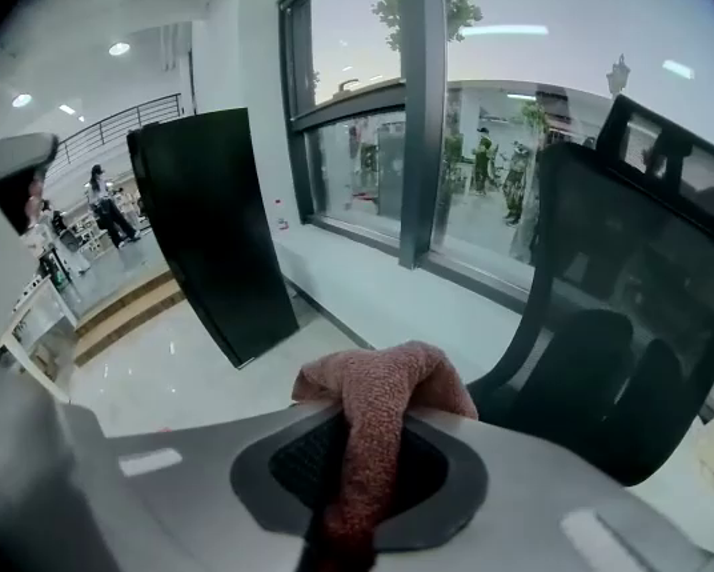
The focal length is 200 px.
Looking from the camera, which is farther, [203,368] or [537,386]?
[203,368]

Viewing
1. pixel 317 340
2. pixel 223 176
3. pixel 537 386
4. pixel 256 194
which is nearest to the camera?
pixel 537 386

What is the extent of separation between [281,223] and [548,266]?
54.39 inches

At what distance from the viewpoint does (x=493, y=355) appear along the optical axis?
0.474 metres

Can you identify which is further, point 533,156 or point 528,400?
point 533,156

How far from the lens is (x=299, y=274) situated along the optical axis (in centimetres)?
119.5

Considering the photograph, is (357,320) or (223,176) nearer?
(223,176)

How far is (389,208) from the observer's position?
977 millimetres

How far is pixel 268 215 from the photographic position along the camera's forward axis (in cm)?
121.3

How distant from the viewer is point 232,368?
0.936m

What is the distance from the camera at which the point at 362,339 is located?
0.946 meters

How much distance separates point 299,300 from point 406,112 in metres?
1.186

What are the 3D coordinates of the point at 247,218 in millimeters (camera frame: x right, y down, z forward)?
(-412, -257, 697)

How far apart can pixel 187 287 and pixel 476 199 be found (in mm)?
1071

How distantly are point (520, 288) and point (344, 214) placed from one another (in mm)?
1066

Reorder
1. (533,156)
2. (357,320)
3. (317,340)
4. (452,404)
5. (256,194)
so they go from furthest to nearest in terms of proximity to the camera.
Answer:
(317,340)
(357,320)
(256,194)
(533,156)
(452,404)

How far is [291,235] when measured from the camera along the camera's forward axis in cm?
129.0

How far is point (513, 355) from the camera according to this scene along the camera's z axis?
26.0 cm

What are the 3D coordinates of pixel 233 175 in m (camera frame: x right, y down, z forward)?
(-0.426, -0.383, 0.598)

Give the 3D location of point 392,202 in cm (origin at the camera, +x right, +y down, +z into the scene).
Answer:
(16.9, -41.2, 94.1)

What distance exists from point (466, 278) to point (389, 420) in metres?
0.750

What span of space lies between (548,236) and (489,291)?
44.7 cm

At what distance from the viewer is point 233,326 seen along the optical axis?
81.9 cm
